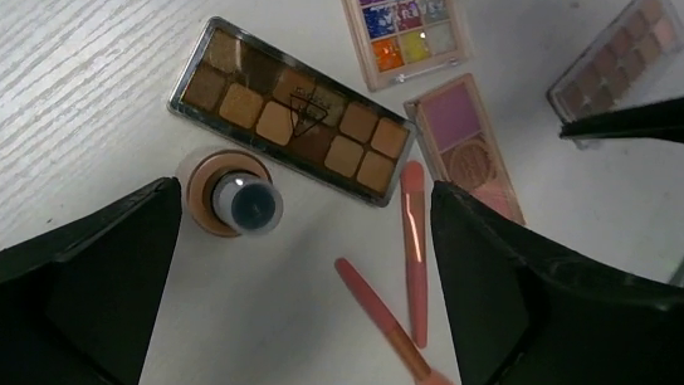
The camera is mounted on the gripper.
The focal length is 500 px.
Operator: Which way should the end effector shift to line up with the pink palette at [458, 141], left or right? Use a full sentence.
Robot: Relative to my fingers, the pink palette at [458, 141] is on my right.
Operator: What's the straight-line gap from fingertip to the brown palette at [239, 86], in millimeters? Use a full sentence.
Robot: Right now, the brown palette at [239, 86] is 114 mm from the gripper tips.
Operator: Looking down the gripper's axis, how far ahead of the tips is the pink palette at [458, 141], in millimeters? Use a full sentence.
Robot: The remaining forward travel before the fingers are even with the pink palette at [458, 141] is 105 mm.
